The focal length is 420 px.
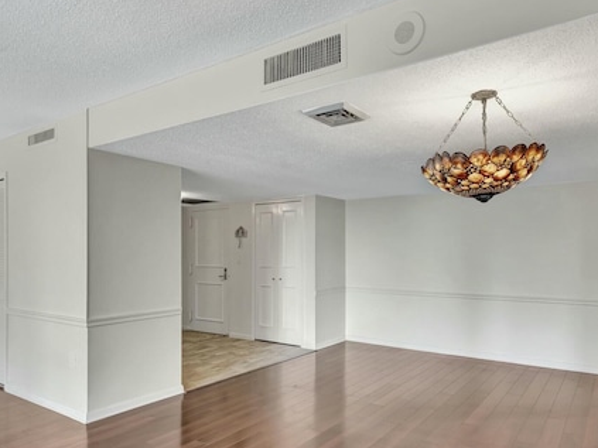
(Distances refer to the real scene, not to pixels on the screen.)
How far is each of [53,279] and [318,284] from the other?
328 cm

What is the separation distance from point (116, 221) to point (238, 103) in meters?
1.89

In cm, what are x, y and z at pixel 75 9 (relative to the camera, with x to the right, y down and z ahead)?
(-99, -96, 207)

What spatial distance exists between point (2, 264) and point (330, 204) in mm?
3930

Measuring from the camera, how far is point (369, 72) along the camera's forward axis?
1982 mm

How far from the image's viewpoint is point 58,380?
381cm

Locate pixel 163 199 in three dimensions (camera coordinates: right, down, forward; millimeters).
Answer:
(-1259, -218, 4184)

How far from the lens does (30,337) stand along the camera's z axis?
4146 millimetres

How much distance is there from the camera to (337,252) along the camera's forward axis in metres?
6.47

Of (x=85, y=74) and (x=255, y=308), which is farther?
(x=255, y=308)

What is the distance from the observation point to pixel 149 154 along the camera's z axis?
3.79 m

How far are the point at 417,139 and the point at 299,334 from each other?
3.89 meters

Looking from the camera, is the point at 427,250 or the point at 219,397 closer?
the point at 219,397

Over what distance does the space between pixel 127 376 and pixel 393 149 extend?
3.02 m

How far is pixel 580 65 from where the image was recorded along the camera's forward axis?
72.0 inches

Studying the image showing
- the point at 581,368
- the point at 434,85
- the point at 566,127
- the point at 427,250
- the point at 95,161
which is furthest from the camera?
the point at 427,250

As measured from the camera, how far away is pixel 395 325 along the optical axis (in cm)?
603

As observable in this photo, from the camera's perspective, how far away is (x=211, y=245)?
7.46 meters

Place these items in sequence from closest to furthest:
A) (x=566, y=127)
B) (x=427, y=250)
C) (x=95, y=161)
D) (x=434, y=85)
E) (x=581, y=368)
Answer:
1. (x=434, y=85)
2. (x=566, y=127)
3. (x=95, y=161)
4. (x=581, y=368)
5. (x=427, y=250)

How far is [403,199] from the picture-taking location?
603 cm

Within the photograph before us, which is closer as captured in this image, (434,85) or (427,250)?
(434,85)

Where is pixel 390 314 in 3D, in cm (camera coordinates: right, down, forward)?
(138, 135, 609)

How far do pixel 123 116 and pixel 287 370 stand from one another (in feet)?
10.4
